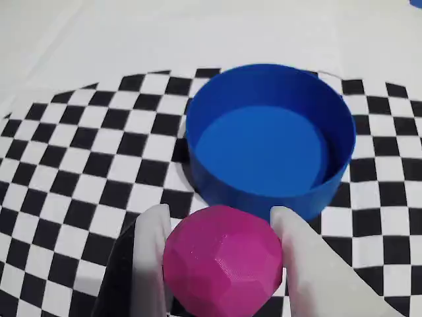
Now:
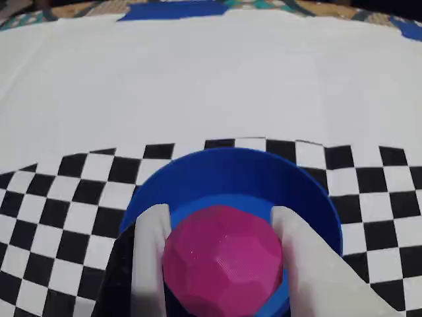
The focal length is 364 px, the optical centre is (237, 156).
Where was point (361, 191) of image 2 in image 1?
[370, 113]
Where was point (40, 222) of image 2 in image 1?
[101, 127]
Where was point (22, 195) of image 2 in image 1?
[84, 107]
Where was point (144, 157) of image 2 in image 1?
[196, 77]
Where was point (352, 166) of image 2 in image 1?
[363, 94]
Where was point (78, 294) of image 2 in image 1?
[136, 181]
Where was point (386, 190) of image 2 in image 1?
[390, 114]
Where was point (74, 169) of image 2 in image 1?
[133, 86]
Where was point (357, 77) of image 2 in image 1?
[370, 31]
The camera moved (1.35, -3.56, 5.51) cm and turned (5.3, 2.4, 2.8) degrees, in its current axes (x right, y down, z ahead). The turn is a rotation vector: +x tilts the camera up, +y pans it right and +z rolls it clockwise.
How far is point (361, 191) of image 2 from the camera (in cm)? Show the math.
Match in image 1: (370, 113)
Lens distortion: too large to triangulate
Depth by eye ~ 21.3 cm
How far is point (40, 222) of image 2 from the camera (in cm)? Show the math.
Match in image 1: (101, 127)
Lens distortion: too large to triangulate
Depth by eye ~ 19.5 cm
